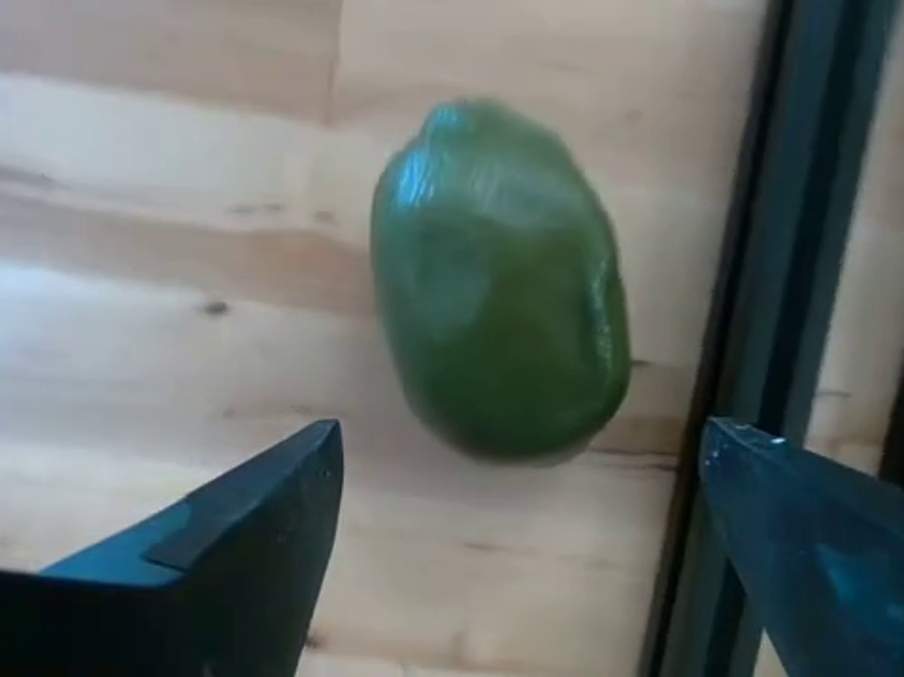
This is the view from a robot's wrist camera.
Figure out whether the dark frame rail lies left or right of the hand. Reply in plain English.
With respect to the fingers, the dark frame rail is located on the right.
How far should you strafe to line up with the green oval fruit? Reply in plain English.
Taken left-right from the claw, the green oval fruit is located 0.6 cm to the left.
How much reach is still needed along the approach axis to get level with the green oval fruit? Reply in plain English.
Ignoring sideways offset, the green oval fruit is ahead of the fingertips along the tool axis by 0.7 cm.
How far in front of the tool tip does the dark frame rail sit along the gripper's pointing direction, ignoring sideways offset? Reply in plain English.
The remaining forward travel before the fingers are even with the dark frame rail is 4.3 cm.
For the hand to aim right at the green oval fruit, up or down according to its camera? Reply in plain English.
To line up on the green oval fruit, the camera view shows the gripper should go up.
